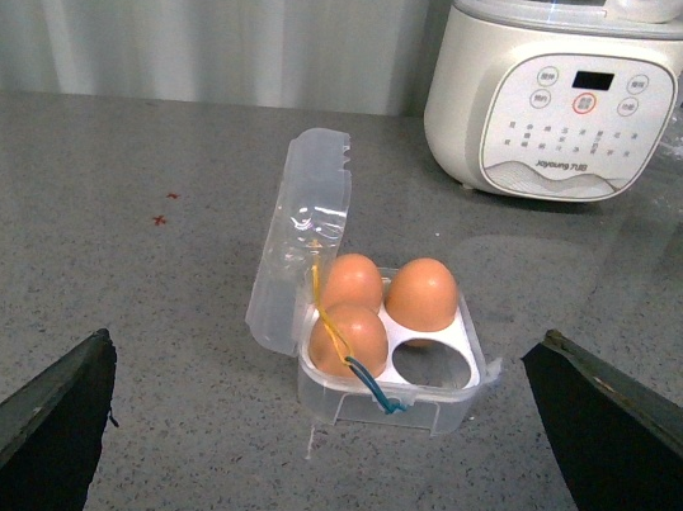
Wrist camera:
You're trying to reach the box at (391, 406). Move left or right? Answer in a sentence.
Aligning the TCP with the box at (391, 406) requires a shift to the right.
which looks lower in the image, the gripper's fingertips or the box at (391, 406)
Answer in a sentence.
The box at (391, 406) is lower in the image.
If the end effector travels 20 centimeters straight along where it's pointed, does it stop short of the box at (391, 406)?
No.
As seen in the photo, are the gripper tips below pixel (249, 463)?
No.
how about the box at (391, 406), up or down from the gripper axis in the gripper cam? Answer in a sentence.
For the jaws to point directly at the box at (391, 406), the camera frame direction is down.
